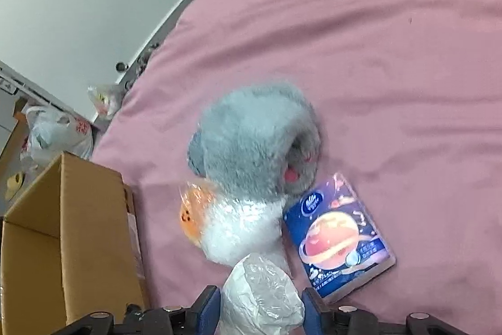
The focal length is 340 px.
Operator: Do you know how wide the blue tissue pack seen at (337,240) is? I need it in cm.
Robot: About 5.1 cm.
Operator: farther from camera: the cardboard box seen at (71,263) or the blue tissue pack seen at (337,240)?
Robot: The farther one is the cardboard box.
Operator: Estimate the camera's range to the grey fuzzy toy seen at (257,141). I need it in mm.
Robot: Around 204 mm.
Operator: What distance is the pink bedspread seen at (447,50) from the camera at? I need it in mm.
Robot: Maybe 223 mm.
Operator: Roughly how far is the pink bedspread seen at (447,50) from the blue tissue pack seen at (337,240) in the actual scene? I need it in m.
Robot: Estimated: 0.188 m.
